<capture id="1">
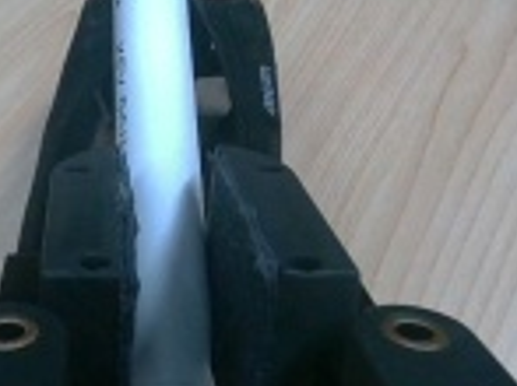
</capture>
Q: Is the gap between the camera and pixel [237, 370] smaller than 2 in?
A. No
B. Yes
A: A.
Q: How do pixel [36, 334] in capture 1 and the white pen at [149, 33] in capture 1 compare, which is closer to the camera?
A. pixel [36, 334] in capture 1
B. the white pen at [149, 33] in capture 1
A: A.
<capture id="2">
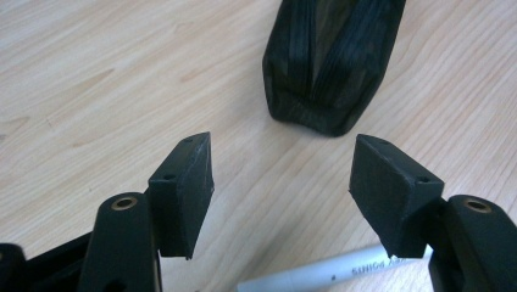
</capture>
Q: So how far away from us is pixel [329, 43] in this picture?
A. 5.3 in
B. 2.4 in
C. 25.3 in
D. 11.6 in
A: A.
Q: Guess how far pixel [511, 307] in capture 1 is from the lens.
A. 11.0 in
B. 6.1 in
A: A.
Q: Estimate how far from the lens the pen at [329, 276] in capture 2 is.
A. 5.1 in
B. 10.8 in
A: A.
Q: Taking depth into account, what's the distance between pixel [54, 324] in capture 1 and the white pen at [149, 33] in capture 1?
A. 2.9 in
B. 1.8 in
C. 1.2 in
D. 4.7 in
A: A.
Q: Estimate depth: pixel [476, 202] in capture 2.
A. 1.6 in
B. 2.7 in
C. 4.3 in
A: B.
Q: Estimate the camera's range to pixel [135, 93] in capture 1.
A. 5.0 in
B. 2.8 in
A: A.
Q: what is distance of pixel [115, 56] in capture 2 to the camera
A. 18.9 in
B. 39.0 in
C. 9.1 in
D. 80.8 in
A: C.
